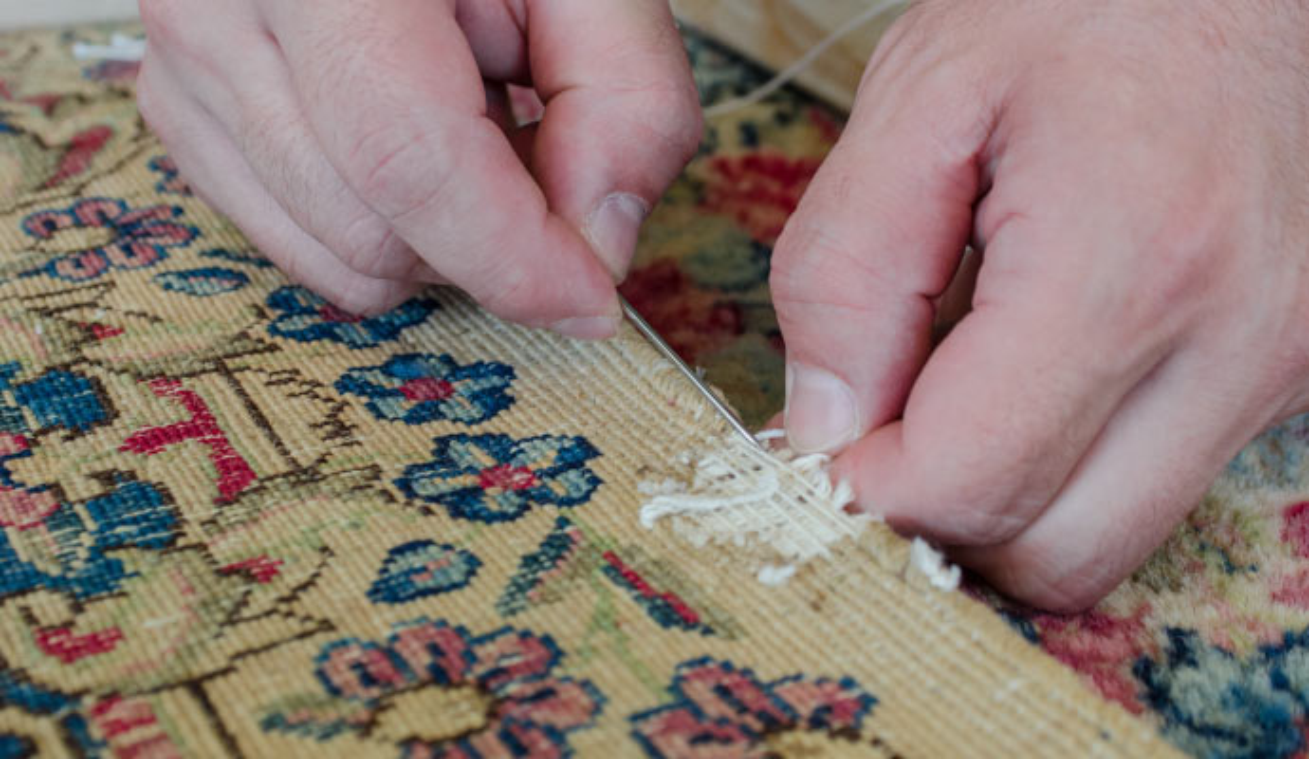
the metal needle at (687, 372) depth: 26.1 centimeters.
